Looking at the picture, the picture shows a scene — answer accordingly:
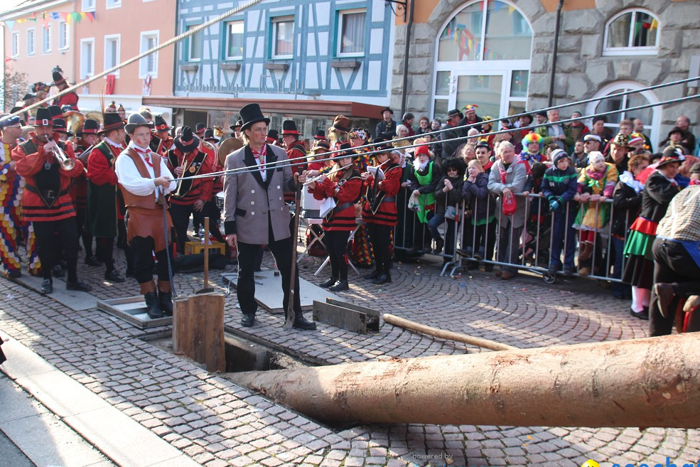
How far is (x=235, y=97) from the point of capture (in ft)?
66.6

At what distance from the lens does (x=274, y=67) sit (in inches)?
751

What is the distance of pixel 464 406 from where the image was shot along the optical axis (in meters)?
3.36

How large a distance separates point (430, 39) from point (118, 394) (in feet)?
40.0

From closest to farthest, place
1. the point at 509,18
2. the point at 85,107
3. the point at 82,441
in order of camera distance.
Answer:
the point at 82,441, the point at 509,18, the point at 85,107

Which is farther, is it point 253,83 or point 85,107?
point 85,107

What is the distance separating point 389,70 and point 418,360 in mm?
12890

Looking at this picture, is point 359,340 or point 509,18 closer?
point 359,340

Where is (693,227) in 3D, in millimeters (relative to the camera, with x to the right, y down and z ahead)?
(2867, -47, 5450)

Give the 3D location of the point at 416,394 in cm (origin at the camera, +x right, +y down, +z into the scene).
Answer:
(37, 89, 365)

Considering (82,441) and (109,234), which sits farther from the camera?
(109,234)

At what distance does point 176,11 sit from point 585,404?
2307 cm

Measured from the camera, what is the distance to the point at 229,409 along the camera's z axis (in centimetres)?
426

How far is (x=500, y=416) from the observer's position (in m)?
3.19

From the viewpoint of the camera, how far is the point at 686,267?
18.1ft

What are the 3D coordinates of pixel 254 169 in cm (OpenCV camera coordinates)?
(-85, -57, 589)

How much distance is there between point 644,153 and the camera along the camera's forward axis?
776cm

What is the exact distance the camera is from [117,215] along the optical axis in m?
8.40

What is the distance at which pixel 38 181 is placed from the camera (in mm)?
7379

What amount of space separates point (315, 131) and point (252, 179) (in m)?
10.7

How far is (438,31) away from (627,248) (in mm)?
9380

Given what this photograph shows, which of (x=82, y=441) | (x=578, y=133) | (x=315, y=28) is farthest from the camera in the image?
(x=315, y=28)

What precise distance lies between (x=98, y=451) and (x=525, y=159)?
7.43m
